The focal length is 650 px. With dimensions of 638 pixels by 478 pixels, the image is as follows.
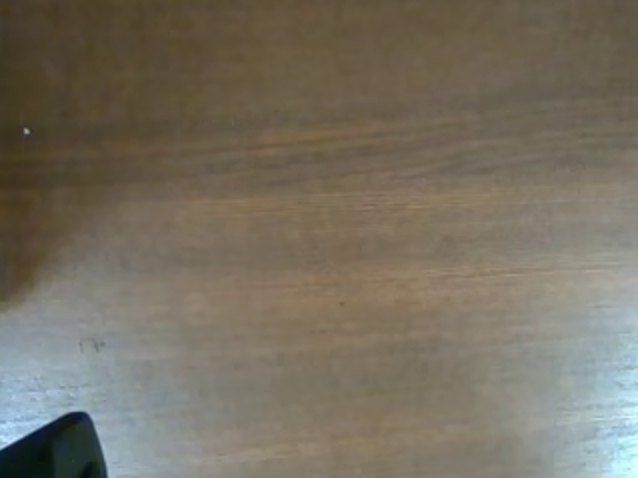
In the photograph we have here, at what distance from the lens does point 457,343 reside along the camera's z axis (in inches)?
15.62

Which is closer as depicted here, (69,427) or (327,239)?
(69,427)

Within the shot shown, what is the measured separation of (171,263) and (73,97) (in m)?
0.107

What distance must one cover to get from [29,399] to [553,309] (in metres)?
0.322

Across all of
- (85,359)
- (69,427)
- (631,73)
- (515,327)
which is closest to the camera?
(69,427)

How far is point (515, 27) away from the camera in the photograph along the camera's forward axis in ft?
1.165

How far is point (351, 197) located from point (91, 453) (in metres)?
0.292

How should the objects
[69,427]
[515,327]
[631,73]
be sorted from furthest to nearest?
[515,327], [631,73], [69,427]

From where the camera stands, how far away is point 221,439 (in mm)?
421

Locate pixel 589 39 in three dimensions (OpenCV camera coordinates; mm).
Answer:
(156, -116, 352)

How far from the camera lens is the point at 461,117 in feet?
1.208

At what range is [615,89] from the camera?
35.7 centimetres

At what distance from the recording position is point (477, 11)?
0.355 meters

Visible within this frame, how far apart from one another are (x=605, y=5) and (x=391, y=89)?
13.3 centimetres

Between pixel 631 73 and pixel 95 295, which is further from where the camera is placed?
pixel 95 295

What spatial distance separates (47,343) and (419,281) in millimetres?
223

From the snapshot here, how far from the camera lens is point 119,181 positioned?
0.392m

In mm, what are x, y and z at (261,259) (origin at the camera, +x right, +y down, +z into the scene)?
(-32, 11, 395)

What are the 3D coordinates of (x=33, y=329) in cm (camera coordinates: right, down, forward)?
(-16.5, 5.2, 41.5)

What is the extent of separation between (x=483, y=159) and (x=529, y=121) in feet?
0.115

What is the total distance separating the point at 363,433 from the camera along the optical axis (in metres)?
0.414

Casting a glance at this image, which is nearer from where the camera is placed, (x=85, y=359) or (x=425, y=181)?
(x=425, y=181)

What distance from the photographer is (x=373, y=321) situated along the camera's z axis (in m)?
0.398
